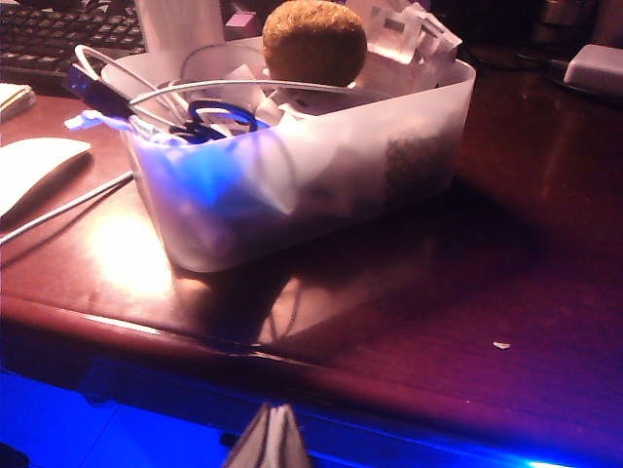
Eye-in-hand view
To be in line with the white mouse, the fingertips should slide 8.5 in to the left.
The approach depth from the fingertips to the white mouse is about 10.0 in.
